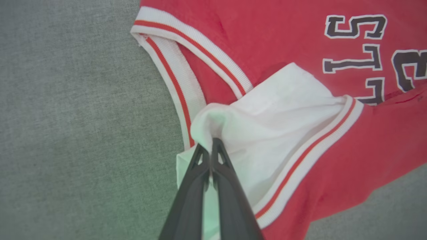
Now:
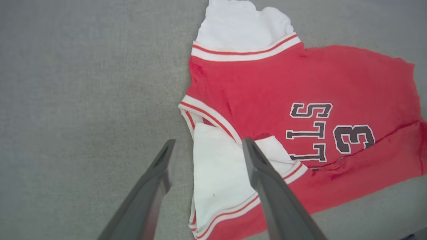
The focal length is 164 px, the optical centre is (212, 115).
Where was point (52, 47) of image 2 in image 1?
out of view
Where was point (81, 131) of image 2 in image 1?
[19, 159]
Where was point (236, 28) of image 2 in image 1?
out of view
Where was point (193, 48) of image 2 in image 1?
out of view
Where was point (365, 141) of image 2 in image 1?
out of view
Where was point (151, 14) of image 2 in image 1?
out of view
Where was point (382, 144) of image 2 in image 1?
out of view
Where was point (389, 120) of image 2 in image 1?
out of view
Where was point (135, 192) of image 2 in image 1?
on the gripper
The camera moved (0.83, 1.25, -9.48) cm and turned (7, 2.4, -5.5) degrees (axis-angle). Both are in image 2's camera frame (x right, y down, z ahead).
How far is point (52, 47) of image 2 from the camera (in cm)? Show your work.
In image 1: out of view, so can't triangulate
Depth ≈ 21.4 cm
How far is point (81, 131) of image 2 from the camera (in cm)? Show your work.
In image 1: (19, 159)
Lens distortion: too large to triangulate
Depth ≈ 19.8 cm
